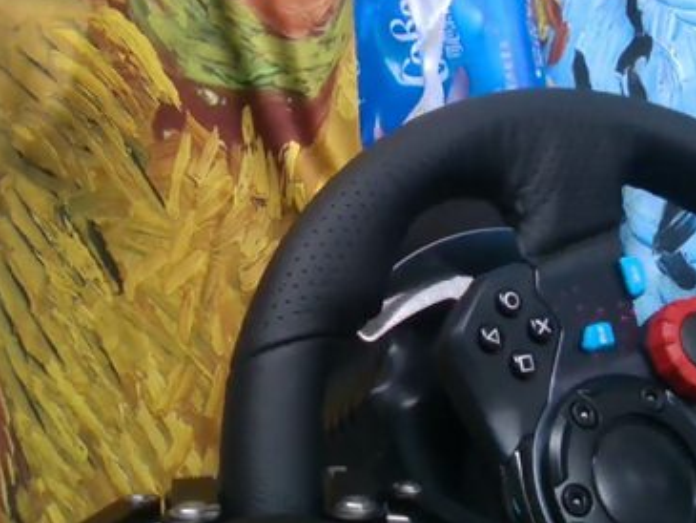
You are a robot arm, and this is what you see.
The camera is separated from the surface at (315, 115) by 0.519 m.
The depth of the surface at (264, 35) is 0.528 m.
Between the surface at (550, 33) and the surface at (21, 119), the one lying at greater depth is the surface at (21, 119).
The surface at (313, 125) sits 0.519 m from the camera.
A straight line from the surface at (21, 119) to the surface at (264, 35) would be 0.199 m long.
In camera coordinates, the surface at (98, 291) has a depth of 0.575 m.
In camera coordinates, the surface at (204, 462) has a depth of 0.533 m.
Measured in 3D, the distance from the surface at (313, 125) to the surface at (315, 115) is 0.006 m.
